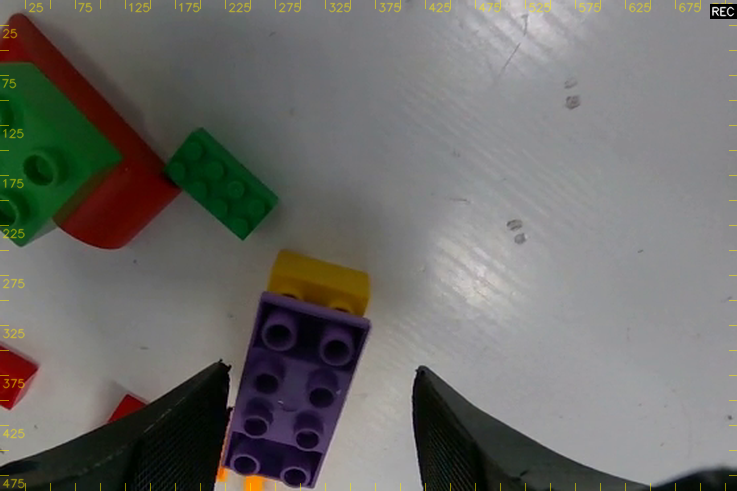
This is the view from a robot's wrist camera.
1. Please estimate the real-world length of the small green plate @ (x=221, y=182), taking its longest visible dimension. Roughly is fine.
3cm.
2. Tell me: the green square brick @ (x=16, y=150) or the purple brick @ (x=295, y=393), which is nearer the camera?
The green square brick.
